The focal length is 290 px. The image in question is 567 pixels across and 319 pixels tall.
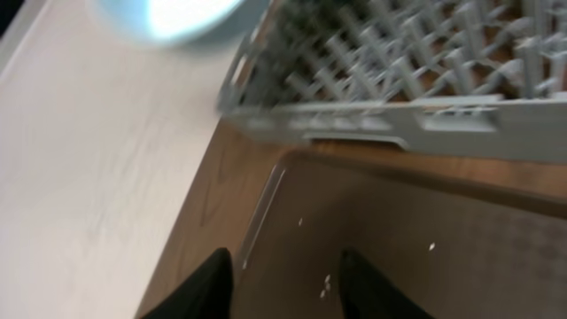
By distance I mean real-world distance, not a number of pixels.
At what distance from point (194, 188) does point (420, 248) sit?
47.9 centimetres

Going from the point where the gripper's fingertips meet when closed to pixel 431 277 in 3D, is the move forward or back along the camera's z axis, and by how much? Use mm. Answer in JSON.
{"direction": "forward", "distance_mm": 188}

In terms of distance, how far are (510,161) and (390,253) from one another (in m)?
0.152

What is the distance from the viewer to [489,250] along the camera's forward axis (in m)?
0.262

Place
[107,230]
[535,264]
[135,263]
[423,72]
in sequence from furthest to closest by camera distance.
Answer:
[135,263] → [107,230] → [423,72] → [535,264]

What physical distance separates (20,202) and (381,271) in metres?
0.551

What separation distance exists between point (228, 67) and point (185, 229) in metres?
0.381

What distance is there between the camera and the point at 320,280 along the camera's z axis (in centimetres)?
35.9

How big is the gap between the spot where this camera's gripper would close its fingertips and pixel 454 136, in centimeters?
25.5

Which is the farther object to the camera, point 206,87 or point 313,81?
point 206,87

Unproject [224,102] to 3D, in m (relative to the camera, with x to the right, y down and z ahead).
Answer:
(-0.110, -0.104, 0.517)

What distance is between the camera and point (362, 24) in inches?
18.59

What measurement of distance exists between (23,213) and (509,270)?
2.145 ft

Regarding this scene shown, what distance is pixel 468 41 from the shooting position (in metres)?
0.313

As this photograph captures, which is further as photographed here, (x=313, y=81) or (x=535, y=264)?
(x=313, y=81)

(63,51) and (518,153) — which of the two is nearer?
(518,153)

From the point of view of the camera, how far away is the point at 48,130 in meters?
0.469

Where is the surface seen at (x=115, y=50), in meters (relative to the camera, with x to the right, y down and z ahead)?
(-0.312, -0.202, 0.523)

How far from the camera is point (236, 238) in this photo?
1.595 ft

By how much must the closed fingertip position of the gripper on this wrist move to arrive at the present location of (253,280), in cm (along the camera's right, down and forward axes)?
(-4.7, 14.5, 33.1)

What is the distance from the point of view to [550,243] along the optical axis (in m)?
0.238

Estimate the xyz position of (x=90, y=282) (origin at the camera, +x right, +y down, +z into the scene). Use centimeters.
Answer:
(-36.5, 22.8, 53.3)

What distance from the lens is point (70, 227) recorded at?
50.3cm

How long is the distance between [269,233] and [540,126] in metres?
0.343

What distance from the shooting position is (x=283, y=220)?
0.434 metres

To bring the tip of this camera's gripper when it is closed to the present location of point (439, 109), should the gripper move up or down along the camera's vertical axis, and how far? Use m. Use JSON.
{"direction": "up", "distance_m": 0.083}

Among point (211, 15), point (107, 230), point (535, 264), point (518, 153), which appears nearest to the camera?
point (211, 15)
